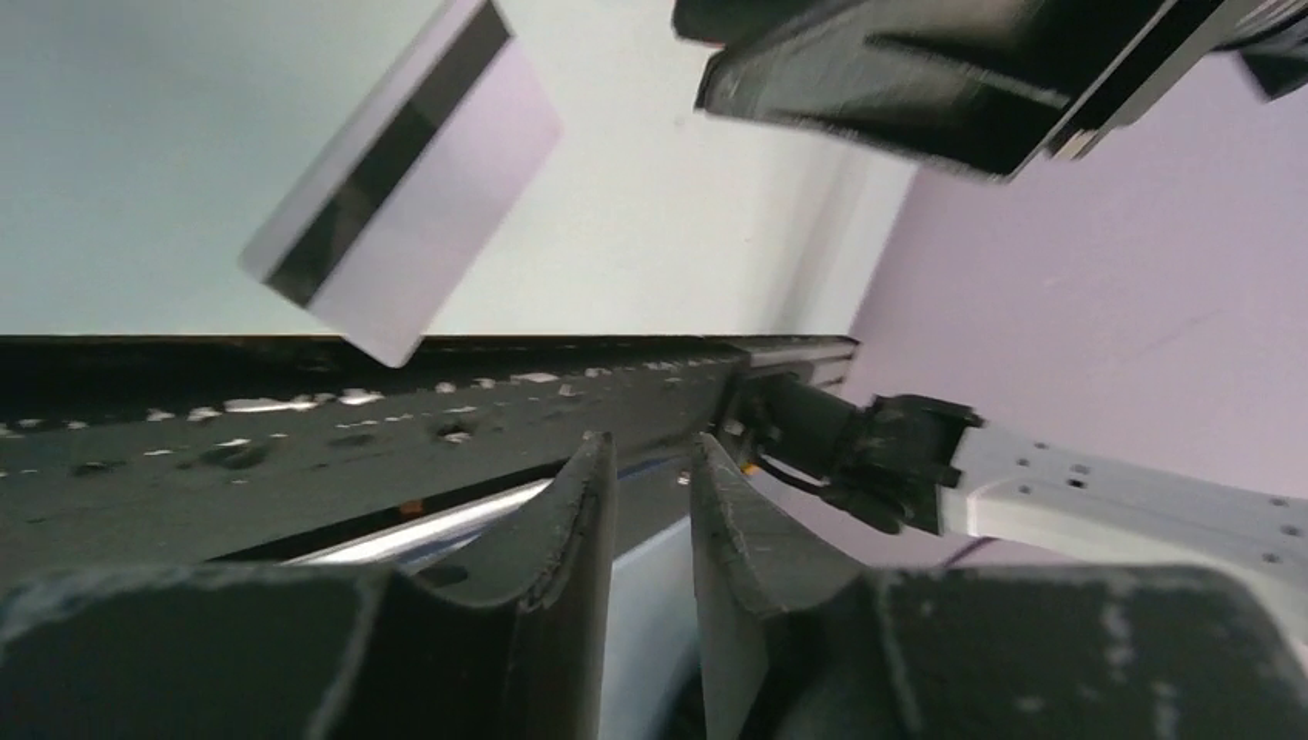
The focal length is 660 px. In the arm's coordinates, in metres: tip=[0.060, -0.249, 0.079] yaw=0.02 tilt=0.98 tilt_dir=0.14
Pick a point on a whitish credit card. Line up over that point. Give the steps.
Whitish credit card: pixel (366, 247)
Going straight down, the gripper lands at: (418, 328)
Offset right in the image ≈ -0.005 m
Offset up in the image ≈ 0.028 m
Image right, in the arm's axes = (cos(yaw), sin(yaw)) = (cos(0.02), sin(0.02)) = (1.000, 0.020)
Image up, in the arm's axes = (-sin(yaw), cos(yaw)) = (-0.020, 1.000)
Move = offset right × image right + offset up × image up = -0.005 × (1.000, 0.020) + 0.028 × (-0.020, 1.000) = (-0.006, 0.028) m
Target = tip + move = (0.060, -0.249) + (-0.006, 0.028) = (0.054, -0.221) m
Length of the move = √((-0.006)² + 0.028²) = 0.029 m
Lined up before the move (within 0.02 m)? 0.029 ≥ 0.02, so no
